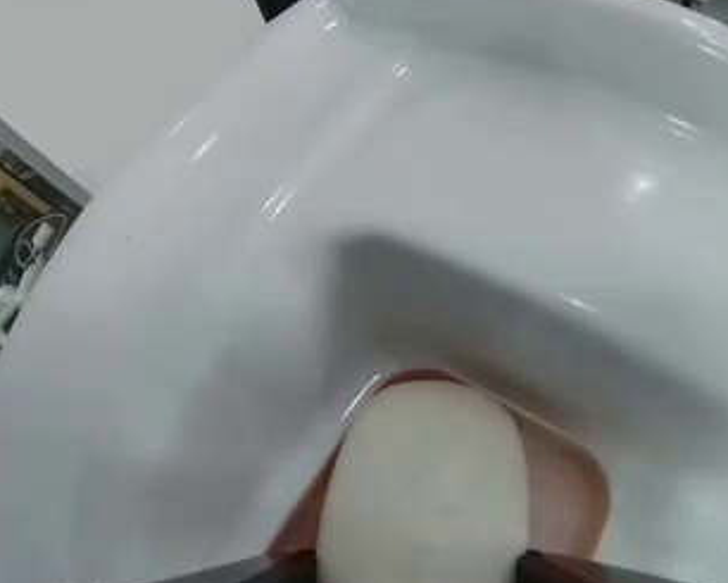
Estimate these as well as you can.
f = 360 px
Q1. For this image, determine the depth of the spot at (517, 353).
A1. 9.0 cm

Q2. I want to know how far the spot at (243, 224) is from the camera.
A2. 10.4 cm

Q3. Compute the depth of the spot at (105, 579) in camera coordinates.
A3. 7.7 cm

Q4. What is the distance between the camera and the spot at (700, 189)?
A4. 7.7 cm

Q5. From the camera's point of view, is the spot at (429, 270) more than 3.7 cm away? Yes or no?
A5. Yes

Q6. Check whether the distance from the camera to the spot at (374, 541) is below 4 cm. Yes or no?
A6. No

